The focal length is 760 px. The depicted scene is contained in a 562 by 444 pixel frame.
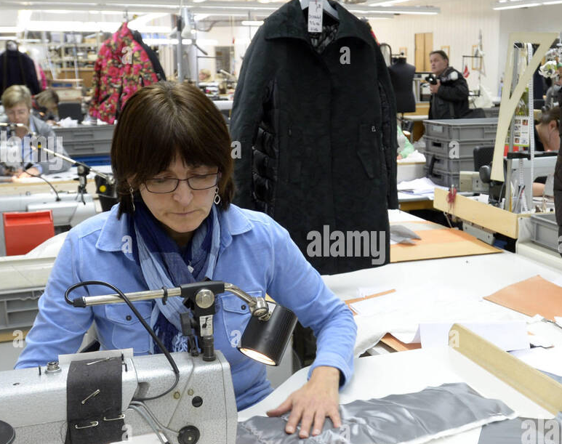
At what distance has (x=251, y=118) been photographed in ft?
8.93

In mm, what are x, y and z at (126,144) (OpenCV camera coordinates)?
(-298, -149, 1517)

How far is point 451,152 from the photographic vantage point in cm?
469

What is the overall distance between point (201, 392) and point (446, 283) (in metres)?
1.71

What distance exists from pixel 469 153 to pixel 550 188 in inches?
49.6

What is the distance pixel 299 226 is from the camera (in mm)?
2818

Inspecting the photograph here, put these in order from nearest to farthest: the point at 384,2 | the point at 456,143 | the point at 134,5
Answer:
1. the point at 456,143
2. the point at 134,5
3. the point at 384,2

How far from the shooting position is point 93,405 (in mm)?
1130

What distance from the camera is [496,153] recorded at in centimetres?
327

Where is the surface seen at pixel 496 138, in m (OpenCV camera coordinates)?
(0.93, -0.36, 3.24)

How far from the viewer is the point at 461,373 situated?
173 cm

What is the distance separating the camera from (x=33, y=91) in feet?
28.3

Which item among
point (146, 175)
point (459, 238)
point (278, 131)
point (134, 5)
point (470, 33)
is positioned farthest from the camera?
point (470, 33)

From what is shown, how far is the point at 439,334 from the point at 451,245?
130cm

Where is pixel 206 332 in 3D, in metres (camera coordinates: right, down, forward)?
(-0.12, 0.18, 1.21)

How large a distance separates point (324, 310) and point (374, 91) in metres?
1.23

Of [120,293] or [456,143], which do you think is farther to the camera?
[456,143]

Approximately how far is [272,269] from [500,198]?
6.49 feet

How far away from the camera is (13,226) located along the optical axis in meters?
2.98

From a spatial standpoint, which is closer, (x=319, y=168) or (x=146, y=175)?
(x=146, y=175)

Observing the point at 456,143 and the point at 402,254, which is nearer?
the point at 402,254

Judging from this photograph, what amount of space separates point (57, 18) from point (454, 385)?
14106mm

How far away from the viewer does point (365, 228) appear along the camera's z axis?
2870mm
